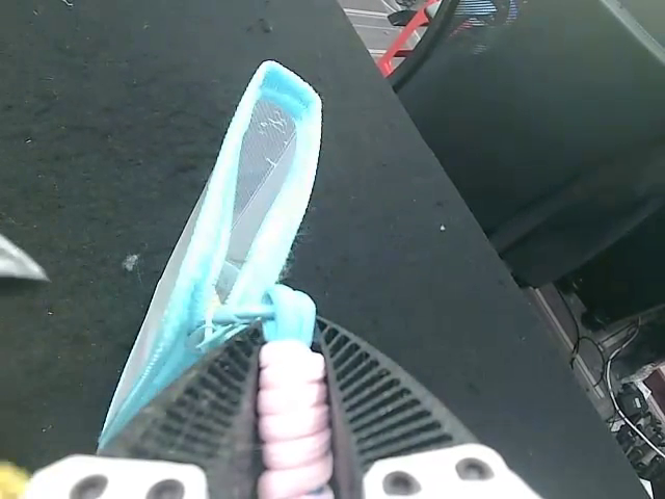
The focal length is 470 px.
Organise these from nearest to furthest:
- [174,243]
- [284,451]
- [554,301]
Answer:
1. [284,451]
2. [174,243]
3. [554,301]

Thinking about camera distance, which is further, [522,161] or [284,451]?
[522,161]

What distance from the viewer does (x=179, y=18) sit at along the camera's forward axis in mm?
466

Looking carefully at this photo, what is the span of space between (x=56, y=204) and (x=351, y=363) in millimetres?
306

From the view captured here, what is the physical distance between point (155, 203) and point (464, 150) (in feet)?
1.692

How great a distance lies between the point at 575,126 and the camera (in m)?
0.608

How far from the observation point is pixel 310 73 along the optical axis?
1.662ft

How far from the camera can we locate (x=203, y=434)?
8.5 centimetres

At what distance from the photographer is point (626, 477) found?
0.424 m

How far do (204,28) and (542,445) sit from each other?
49.9 cm

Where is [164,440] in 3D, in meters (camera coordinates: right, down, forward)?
(-0.028, 0.034, 0.081)

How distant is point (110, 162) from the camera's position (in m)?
0.366

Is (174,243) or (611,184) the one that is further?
(611,184)

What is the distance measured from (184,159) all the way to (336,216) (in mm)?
140

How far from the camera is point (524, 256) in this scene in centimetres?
74.2

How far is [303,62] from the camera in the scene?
511 millimetres

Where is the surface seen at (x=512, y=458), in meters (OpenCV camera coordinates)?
(0.151, 0.175, 0.386)

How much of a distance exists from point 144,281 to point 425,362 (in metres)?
0.232

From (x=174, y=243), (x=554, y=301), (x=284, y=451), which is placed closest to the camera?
(x=284, y=451)

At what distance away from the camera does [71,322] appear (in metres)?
0.304

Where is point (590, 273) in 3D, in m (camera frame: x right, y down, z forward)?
(0.614, 0.071, 1.104)

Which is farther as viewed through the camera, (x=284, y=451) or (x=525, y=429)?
(x=525, y=429)

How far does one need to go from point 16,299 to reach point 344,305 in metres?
0.230
